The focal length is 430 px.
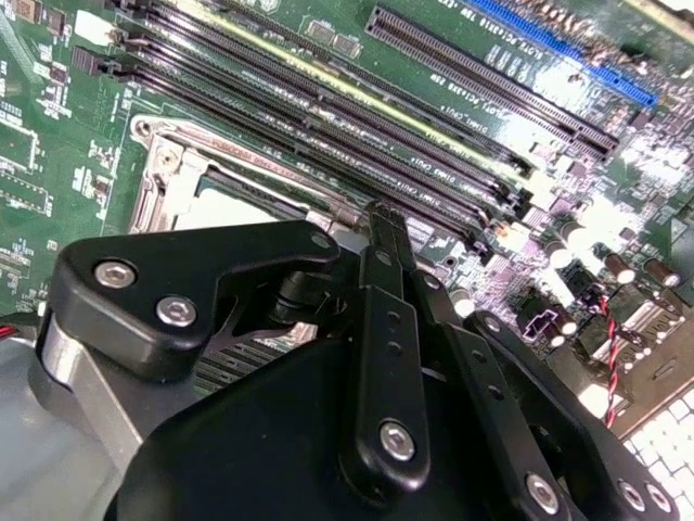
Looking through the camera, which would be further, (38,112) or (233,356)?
(233,356)

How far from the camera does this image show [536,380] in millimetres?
104

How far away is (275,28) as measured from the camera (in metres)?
0.14

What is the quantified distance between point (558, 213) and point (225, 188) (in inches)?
4.94

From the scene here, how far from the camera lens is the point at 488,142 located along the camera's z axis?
0.489ft

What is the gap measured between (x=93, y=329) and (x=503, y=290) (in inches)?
5.99

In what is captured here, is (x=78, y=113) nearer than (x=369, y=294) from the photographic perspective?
No

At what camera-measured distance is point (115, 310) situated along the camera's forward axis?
0.07 metres

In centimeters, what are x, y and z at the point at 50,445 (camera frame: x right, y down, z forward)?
(-11.9, 7.6, 17.1)

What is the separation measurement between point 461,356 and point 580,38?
0.279 feet

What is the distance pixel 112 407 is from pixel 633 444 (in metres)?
0.18

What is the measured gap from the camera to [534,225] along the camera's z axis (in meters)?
0.14

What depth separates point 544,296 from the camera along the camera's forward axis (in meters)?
0.17

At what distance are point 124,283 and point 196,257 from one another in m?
0.02

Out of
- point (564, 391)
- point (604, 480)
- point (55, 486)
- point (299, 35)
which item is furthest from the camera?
point (55, 486)

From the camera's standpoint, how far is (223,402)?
0.211 feet

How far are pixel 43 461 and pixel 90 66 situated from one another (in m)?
0.15

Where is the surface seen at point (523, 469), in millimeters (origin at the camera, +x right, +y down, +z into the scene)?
(28, 34, 68)

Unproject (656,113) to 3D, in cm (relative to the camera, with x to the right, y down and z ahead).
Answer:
(10.4, -4.8, 14.2)

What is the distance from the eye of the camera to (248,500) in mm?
53

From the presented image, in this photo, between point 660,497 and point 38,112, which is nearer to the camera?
point 660,497

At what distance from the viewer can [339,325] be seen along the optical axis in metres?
0.10

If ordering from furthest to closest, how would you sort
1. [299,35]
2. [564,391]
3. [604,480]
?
[299,35], [564,391], [604,480]
